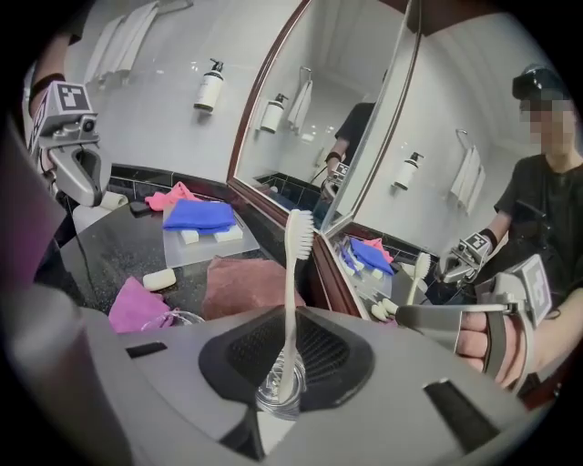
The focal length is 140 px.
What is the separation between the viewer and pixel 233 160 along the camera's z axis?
1.307 feet

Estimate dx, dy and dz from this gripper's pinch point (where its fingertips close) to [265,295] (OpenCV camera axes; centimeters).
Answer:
(-3.7, 4.0, 10.0)

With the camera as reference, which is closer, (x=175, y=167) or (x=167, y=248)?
(x=167, y=248)

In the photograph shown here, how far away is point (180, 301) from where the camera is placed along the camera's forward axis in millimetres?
175

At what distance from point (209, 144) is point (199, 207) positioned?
25.7cm

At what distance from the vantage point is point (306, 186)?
1561mm

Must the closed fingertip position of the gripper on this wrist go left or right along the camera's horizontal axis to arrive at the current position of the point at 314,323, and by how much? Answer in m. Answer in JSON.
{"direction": "right", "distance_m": 0.021}

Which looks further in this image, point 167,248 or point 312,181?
point 312,181

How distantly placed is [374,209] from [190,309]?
2.307 ft

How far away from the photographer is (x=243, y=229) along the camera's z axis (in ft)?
1.090

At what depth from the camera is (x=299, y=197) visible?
5.341ft

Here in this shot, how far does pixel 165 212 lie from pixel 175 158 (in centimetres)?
26.3

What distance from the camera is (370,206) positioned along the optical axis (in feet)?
1.810

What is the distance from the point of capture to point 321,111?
44.09 inches

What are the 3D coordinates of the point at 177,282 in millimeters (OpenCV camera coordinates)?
(-208, 83, 197)

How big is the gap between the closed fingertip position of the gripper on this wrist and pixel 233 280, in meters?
0.148

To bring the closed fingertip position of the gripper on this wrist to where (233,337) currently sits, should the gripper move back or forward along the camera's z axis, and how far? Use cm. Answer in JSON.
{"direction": "back", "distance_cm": 4.9}

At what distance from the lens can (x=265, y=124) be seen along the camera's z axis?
434 mm

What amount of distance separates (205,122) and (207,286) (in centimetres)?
49.4

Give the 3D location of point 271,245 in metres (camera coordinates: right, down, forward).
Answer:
(-0.055, 0.022, 0.342)

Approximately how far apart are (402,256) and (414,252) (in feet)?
0.429

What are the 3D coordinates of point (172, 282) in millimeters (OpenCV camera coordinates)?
(-205, 78, 184)

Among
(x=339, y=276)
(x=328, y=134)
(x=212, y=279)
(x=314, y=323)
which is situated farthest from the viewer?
(x=328, y=134)

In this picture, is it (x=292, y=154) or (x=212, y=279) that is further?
(x=292, y=154)

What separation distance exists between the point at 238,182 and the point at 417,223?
93.8 centimetres

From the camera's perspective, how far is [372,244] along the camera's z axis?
564 mm

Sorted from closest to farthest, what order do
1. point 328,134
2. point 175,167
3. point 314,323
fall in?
1. point 314,323
2. point 175,167
3. point 328,134
